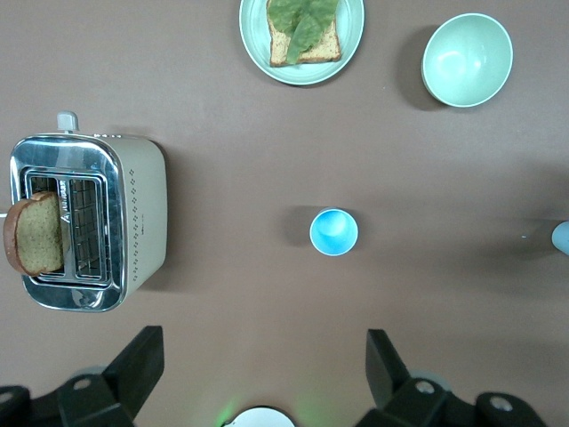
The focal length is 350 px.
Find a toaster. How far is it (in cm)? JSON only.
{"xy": [108, 178], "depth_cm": 45.5}
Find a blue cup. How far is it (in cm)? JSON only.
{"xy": [334, 227], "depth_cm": 62.9}
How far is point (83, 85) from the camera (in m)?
0.600
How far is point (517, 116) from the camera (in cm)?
58.9
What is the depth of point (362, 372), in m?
0.701
